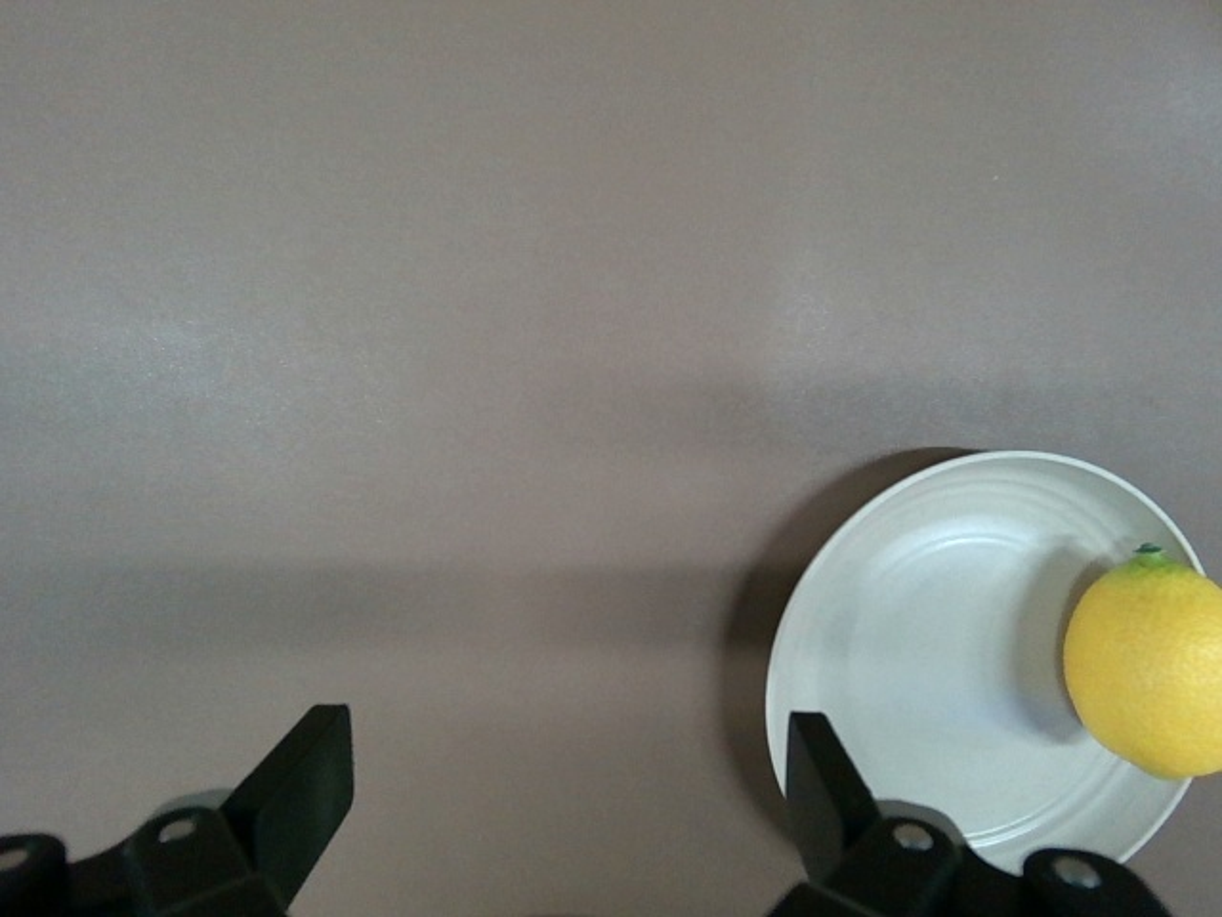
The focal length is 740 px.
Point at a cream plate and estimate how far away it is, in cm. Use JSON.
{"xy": [936, 650], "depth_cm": 31.7}
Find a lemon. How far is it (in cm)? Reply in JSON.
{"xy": [1148, 665], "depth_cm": 27.4}
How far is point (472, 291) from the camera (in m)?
0.288
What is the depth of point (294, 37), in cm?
27.3
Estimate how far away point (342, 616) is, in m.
0.295
